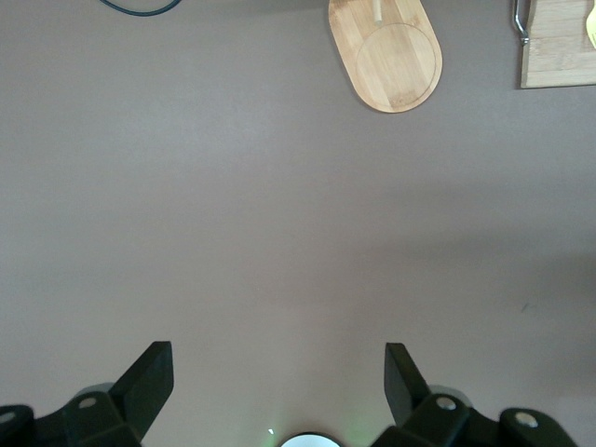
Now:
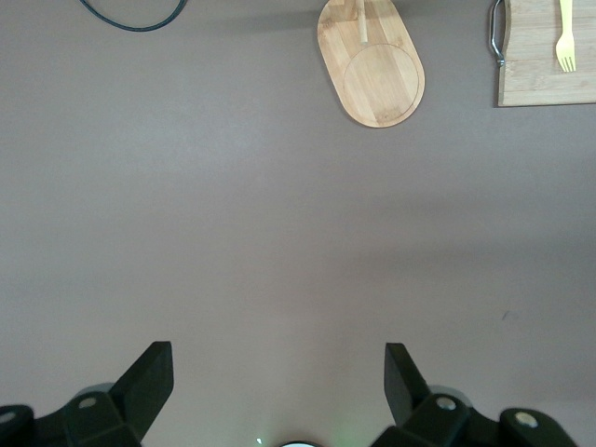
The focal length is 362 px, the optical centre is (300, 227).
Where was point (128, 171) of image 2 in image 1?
[136, 161]
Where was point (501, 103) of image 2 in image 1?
[524, 85]
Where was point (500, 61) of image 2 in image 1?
[524, 39]
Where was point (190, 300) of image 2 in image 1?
[200, 291]
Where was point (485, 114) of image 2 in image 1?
[507, 96]
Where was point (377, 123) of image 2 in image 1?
[391, 108]
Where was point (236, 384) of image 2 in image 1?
[247, 375]
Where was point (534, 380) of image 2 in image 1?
[553, 374]
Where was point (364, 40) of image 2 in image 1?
[378, 19]
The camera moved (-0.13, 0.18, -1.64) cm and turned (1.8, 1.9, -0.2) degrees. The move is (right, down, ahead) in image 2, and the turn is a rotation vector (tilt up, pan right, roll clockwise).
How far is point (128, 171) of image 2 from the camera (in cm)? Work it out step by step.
Match in image 1: (136, 161)
Lens distortion: small
With the camera's turn undone = (136, 161) rotated by (-1.8, -1.9, 0.2) degrees = (122, 171)
Shift in x = 122 - 128 = -6 px, too small to triangulate
Estimated depth: about 62.3 cm
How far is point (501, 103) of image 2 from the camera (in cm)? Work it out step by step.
Match in image 1: (524, 85)
Lens distortion: small
With the camera's turn undone = (524, 85) rotated by (-1.8, -1.9, 0.2) degrees = (506, 101)
Shift in x = 506 - 501 = 5 px, too small to triangulate
Estimated depth: about 57.1 cm
